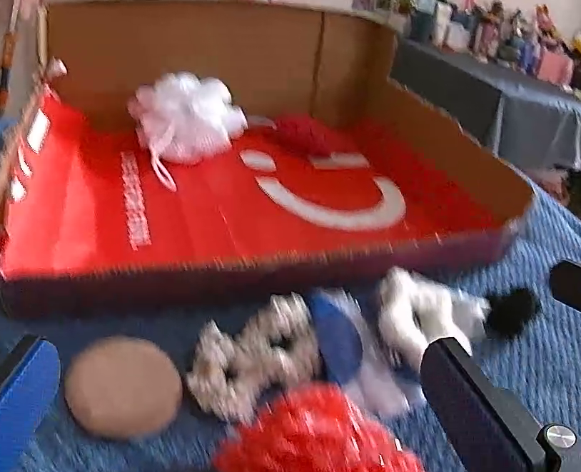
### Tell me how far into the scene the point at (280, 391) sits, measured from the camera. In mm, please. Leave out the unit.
207

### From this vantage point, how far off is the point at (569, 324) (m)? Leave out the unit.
0.285

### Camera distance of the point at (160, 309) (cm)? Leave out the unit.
23.2

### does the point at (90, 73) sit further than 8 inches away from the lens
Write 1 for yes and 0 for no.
1

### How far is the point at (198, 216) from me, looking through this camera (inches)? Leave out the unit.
12.3

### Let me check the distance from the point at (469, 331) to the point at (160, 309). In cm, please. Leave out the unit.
18.3

